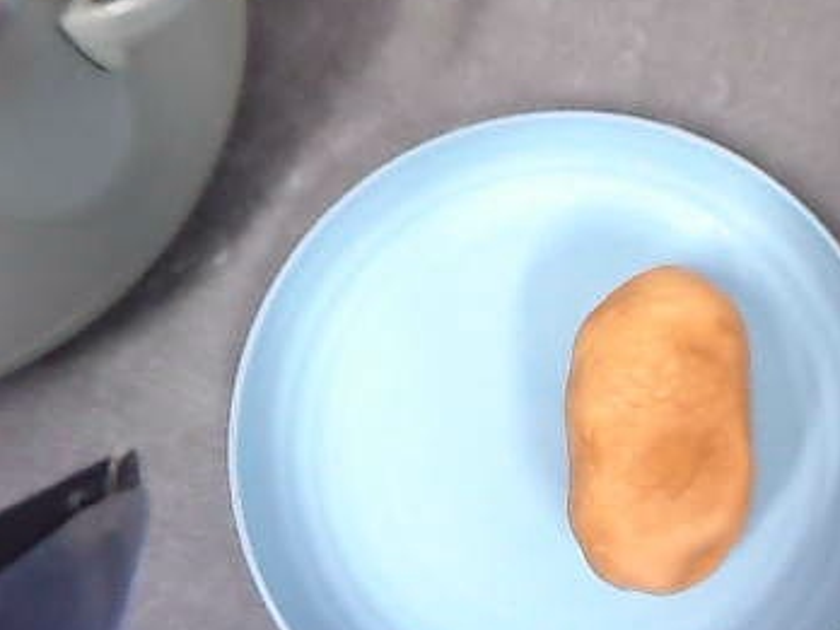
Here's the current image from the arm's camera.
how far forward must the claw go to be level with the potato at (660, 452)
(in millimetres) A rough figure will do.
It's 132 mm.
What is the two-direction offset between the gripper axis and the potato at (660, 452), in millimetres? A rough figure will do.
Go 38 mm right and 75 mm down.
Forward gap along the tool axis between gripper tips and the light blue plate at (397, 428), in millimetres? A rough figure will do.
Still 192 mm.
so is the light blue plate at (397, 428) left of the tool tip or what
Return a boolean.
True
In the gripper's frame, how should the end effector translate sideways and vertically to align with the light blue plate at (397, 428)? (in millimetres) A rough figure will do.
It's 38 mm left and 102 mm down.
